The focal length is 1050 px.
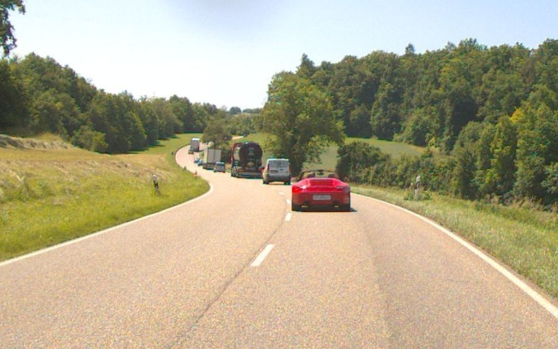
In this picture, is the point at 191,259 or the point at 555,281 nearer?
the point at 555,281

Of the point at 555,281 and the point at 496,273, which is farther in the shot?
the point at 496,273

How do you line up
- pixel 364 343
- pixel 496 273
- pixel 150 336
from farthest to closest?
pixel 496 273
pixel 150 336
pixel 364 343

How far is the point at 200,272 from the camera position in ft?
48.2

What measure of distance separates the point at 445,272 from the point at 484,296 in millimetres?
2733

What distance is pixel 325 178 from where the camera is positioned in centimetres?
3197

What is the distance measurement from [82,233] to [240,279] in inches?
367

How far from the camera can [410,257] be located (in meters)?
16.7

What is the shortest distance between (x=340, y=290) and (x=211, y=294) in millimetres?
1536

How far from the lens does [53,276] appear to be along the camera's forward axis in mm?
14396

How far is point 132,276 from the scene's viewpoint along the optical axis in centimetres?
1444

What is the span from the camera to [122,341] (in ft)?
29.6

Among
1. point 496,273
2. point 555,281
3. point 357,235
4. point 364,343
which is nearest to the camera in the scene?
point 364,343

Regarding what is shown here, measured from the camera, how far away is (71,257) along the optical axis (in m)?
17.4

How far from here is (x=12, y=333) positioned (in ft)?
31.5

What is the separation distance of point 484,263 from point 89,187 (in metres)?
24.9

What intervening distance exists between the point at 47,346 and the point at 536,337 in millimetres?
4121

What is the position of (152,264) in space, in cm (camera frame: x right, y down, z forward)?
(-185, 127, 1593)

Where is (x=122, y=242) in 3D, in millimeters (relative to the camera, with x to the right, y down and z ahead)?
(-2921, 1218, 20400)

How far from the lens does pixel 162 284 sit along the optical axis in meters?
13.3

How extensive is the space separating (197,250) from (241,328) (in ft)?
28.5

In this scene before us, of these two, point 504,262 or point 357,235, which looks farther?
point 357,235

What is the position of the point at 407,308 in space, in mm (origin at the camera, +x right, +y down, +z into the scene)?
(1343, 1340, 10901)
